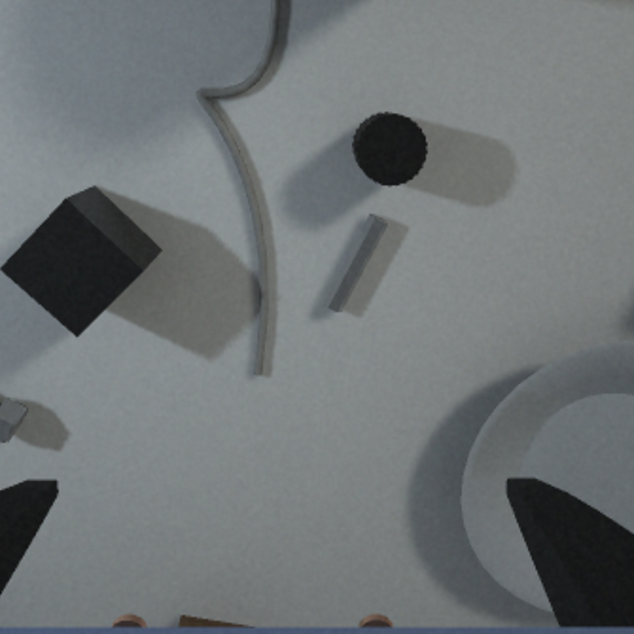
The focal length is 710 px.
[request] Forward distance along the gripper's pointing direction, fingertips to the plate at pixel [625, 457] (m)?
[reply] 0.170
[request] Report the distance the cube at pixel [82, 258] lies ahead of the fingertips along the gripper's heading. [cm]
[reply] 12.5
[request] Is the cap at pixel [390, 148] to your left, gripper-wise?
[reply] no
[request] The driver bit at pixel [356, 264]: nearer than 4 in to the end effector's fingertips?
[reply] no
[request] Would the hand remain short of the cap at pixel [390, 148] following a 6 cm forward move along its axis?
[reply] yes
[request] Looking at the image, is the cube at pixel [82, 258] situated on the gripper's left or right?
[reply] left
